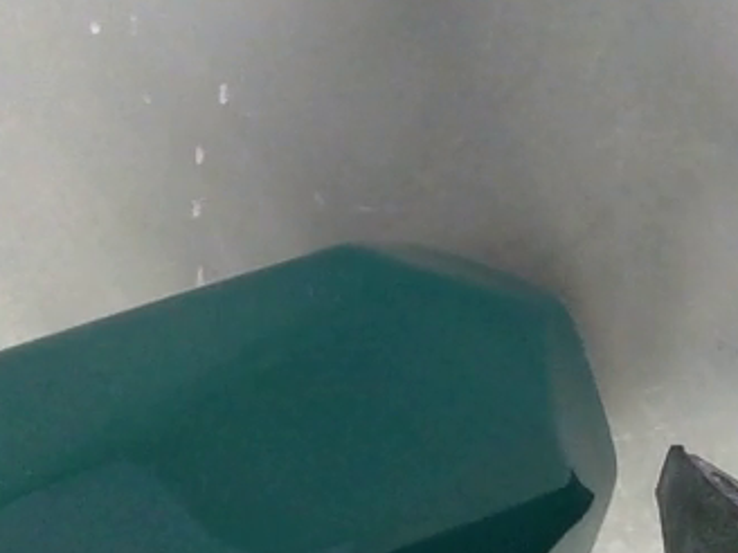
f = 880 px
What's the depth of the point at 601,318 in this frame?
It's 16.4 cm away.
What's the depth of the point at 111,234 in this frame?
It's 20.2 cm away.
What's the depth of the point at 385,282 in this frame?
It's 14.9 cm away.
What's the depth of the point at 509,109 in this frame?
It's 16.0 cm away.
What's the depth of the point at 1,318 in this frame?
It's 22.2 cm away.
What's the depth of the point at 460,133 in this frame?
It's 16.5 cm away.
